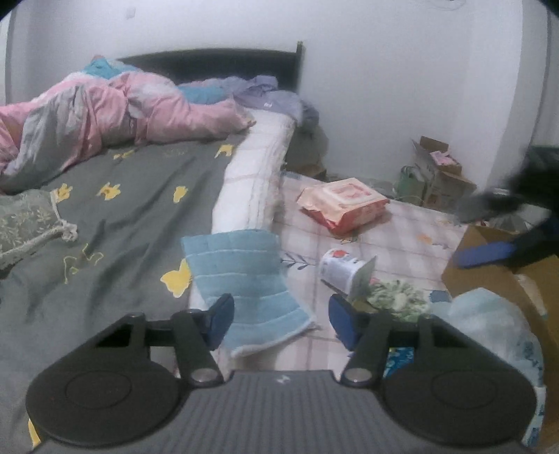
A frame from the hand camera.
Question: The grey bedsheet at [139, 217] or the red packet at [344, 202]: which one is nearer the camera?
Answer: The grey bedsheet

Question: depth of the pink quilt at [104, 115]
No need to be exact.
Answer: Approximately 0.61 m

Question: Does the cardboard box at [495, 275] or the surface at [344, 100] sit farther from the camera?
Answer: The surface at [344, 100]

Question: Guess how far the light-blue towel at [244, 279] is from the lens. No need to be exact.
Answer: Approximately 0.27 m

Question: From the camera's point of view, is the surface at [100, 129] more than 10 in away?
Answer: Yes

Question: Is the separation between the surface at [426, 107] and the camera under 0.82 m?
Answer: No

